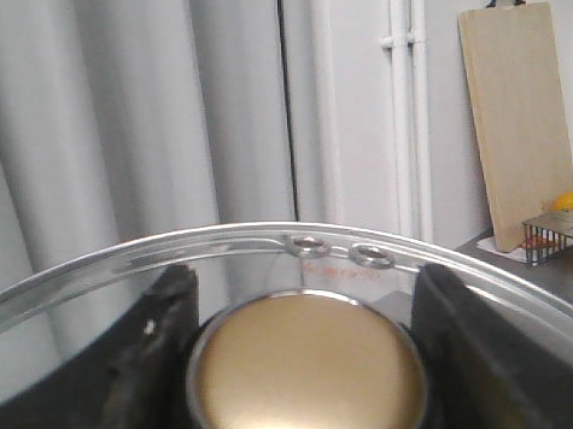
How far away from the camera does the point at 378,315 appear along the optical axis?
104mm

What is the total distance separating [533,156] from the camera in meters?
1.00

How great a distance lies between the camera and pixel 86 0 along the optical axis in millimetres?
527

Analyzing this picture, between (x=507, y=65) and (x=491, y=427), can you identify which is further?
(x=507, y=65)

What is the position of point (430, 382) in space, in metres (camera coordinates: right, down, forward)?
(0.023, 0.027, 0.098)

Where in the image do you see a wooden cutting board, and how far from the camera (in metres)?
(518,119), 0.955 metres

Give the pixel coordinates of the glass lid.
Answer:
(100, 277)

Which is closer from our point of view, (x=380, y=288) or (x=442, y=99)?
(x=380, y=288)

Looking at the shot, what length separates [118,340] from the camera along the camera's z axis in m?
0.09

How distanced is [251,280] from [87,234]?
382mm

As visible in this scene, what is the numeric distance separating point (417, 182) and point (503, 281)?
0.67 metres

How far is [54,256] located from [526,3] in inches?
32.26

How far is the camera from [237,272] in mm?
211

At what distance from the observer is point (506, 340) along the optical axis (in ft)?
0.28

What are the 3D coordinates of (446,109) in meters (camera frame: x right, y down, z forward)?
(0.240, -0.158, 0.874)

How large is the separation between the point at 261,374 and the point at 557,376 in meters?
0.04

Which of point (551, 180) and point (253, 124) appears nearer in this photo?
point (253, 124)

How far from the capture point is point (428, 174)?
847mm

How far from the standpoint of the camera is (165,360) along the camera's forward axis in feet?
0.30
